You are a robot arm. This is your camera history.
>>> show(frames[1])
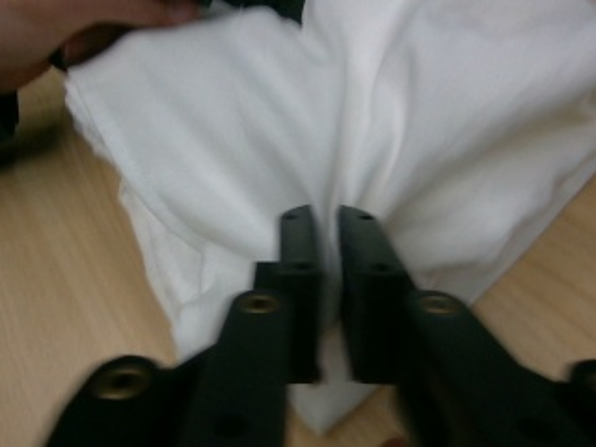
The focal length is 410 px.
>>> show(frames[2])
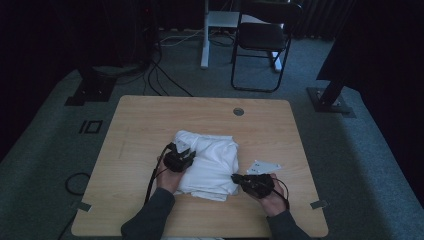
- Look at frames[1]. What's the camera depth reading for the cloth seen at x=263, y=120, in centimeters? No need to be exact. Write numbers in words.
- fifteen centimetres
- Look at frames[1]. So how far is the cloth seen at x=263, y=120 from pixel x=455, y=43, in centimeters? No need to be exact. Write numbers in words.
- eight centimetres
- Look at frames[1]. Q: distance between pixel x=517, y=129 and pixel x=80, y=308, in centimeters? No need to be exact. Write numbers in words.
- twenty centimetres
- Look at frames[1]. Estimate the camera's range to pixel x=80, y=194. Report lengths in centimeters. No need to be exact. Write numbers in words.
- twenty-three centimetres
